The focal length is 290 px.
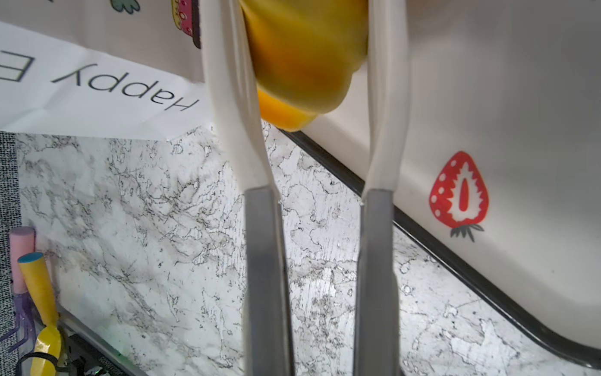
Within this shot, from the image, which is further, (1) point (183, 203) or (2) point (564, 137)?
(1) point (183, 203)

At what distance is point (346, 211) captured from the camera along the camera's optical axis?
19.6 cm

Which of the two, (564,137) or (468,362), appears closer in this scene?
(564,137)

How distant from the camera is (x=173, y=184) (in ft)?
0.959

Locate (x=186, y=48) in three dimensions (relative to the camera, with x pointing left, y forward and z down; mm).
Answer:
(66, 183, -77)

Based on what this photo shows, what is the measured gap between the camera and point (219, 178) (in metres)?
0.258

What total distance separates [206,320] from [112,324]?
0.179 meters

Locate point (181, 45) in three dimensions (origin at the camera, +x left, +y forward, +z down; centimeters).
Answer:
(6.8, 18.0, -7.7)

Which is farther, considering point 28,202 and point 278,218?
point 28,202

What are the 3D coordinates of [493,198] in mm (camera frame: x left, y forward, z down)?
(-103, 145, 5)

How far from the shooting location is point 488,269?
0.145 m

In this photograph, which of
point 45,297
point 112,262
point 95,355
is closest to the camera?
point 112,262

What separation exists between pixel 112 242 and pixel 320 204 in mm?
285

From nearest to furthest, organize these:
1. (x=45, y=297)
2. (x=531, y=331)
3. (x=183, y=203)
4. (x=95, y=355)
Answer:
(x=531, y=331) < (x=183, y=203) < (x=95, y=355) < (x=45, y=297)

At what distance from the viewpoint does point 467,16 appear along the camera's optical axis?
0.480ft

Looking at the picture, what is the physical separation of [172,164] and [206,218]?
61 mm

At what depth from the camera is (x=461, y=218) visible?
0.154 metres

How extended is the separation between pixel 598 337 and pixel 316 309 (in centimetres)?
16.1

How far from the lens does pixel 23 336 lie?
0.523 meters

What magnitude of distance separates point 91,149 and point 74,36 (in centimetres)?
27.5

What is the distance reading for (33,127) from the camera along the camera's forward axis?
19.5 cm

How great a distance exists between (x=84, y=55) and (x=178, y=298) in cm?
23.2

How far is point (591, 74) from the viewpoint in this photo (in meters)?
0.121
